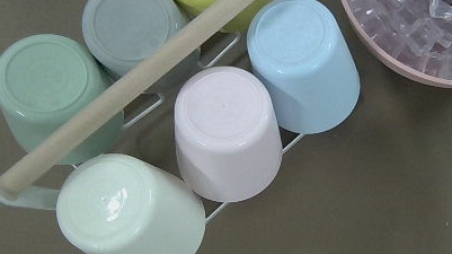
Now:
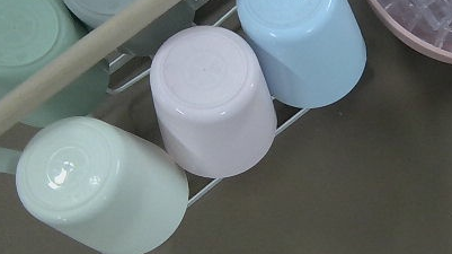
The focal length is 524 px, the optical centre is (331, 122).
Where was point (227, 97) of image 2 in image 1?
[245, 129]
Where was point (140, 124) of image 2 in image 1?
[148, 156]
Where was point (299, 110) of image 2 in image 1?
[298, 134]
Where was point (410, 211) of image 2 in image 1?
[405, 222]
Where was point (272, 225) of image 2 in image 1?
[278, 243]
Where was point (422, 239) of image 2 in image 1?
[417, 247]
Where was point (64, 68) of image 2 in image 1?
[99, 111]
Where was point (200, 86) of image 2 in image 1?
[220, 120]
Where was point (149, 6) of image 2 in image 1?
[172, 52]
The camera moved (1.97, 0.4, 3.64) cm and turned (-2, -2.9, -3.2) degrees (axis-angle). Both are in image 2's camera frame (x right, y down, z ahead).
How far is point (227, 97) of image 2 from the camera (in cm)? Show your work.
Match in image 1: (245, 129)
Lens distortion: small
Corrected for the turn = (245, 129) rotated by (2, 2.9, 3.2) degrees = (272, 107)
Disparity in x = 272 - 227 = 45 px
Pixels from centre = 272 - 331 = -59 px
Depth = (focal length * move right - pixels from centre * move ahead) / disparity = (524 * 1.97 - (-59) * 3.64) / 45 = (1032.28 - (-214.76)) / 45 = 1247.04 / 45 = 27.7 cm
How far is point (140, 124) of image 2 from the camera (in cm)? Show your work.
Match in image 1: (148, 156)
Lens distortion: small
Corrected for the turn = (148, 156) rotated by (2, 2.9, 3.2) degrees = (176, 128)
Disparity in x = 176 - 140 = 36 px
Pixels from centre = 176 - 331 = -155 px
Depth = (focal length * move right - pixels from centre * move ahead) / disparity = (524 * 1.97 - (-155) * 3.64) / 36 = (1032.28 - (-564.2)) / 36 = 1596.48 / 36 = 44.3 cm
